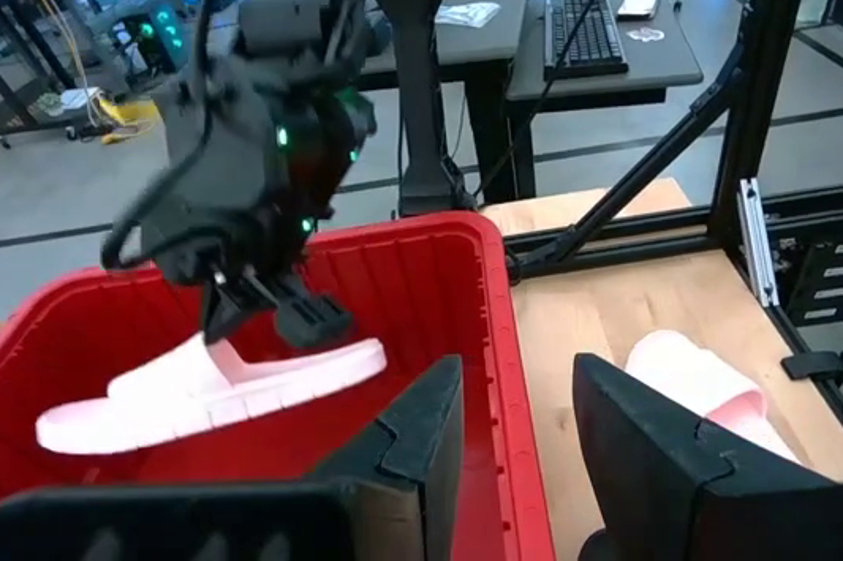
Turned upside down, would this picture show the pink slide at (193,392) on the gripper's right?
1) no
2) yes
2
If the pink slide were pushed sideways toward the image's middle, would it go right or left?
1) left
2) right
2
